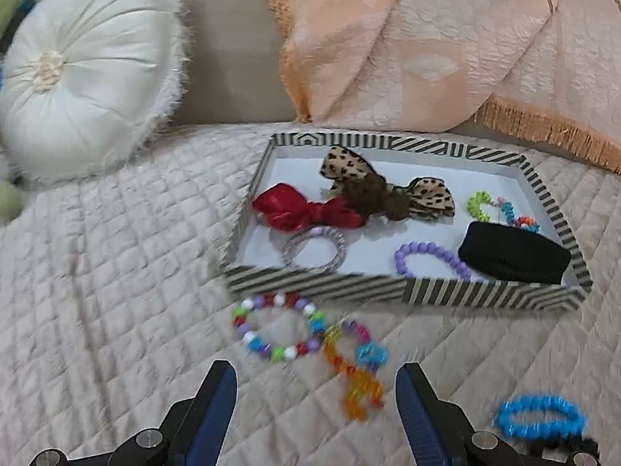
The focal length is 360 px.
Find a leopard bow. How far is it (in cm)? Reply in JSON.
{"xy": [366, 191], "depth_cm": 32.4}
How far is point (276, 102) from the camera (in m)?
0.538
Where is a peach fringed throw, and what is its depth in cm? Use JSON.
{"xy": [428, 17], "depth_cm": 38.3}
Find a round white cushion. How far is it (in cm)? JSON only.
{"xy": [96, 59], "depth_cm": 36.7}
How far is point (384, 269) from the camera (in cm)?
31.6
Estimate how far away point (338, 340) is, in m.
0.273
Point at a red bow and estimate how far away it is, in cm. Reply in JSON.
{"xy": [284, 207], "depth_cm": 33.7}
